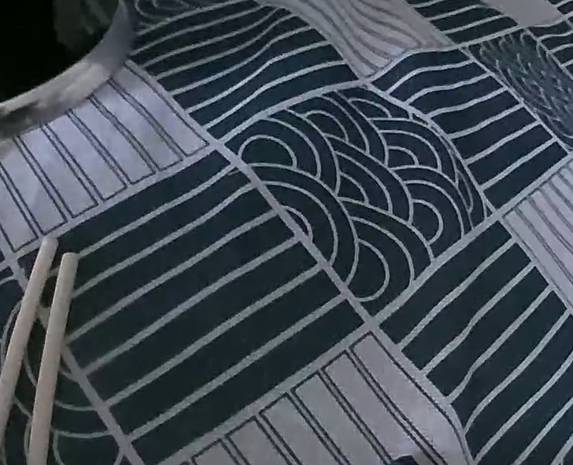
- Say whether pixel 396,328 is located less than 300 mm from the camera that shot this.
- yes
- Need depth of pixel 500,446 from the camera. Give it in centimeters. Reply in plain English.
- Pixel 500,446 lies at roughly 12.2 cm from the camera.
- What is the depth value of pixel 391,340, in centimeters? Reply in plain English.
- Pixel 391,340 is at a depth of 13.3 cm.
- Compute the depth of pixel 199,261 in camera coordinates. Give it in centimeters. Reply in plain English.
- The camera sees pixel 199,261 at a depth of 13.6 cm.
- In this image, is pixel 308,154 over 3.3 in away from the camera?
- yes
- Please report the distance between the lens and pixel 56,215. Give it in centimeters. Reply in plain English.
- Relative to the camera, pixel 56,215 sits at a depth of 13.7 cm.
